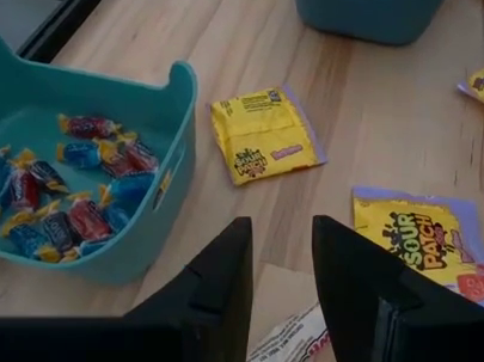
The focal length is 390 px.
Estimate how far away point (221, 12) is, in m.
0.40
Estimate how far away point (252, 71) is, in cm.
34.6
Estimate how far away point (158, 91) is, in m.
0.27
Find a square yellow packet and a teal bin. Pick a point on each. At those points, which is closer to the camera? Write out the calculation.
Square yellow packet: at (423, 228), depth ≈ 24.0 cm
Teal bin: at (4, 96), depth ≈ 31.1 cm
Comparison: 24.0 < 31.1
Closer: square yellow packet
